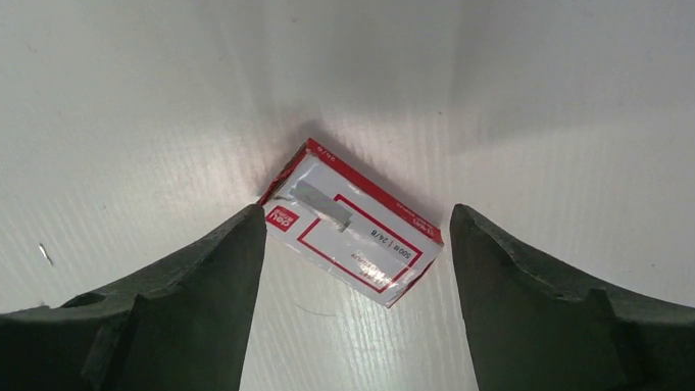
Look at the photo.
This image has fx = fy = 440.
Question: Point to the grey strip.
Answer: (x=323, y=205)

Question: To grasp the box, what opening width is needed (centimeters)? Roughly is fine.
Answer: 4 cm

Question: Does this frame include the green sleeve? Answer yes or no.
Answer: No

